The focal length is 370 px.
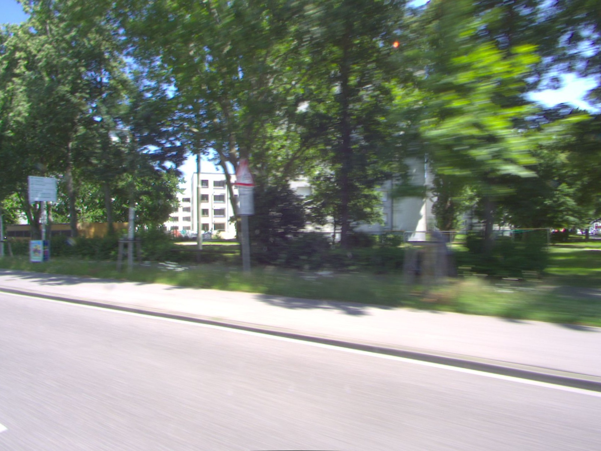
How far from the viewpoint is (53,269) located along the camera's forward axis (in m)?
13.8

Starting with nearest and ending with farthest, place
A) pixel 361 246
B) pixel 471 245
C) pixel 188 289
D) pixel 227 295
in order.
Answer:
pixel 227 295 < pixel 188 289 < pixel 471 245 < pixel 361 246

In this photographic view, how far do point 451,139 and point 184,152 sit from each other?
29.9ft

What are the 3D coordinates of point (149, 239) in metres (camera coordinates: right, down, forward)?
(-7.81, 0.70, 18.95)

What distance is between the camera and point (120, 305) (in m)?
7.62

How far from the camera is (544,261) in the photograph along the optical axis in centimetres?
987

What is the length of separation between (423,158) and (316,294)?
359 centimetres

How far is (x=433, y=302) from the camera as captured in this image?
703cm

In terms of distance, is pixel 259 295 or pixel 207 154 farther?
pixel 207 154

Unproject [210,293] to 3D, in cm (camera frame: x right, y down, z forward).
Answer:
(-219, 159, 891)

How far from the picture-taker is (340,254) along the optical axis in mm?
12693

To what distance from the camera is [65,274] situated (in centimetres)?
1303

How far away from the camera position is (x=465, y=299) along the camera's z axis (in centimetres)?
693

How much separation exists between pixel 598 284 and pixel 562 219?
28966mm

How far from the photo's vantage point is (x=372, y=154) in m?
14.0

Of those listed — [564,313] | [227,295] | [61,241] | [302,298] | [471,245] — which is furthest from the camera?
[61,241]

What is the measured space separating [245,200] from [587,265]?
1622 centimetres

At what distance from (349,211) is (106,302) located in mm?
8810

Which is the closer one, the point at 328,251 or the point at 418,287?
the point at 418,287

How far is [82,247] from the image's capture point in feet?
68.3

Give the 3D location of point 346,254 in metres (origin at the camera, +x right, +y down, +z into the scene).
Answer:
(1.60, 0.95, 12.67)

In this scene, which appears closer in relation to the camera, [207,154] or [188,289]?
[188,289]

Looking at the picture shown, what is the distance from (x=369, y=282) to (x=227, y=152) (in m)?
11.0
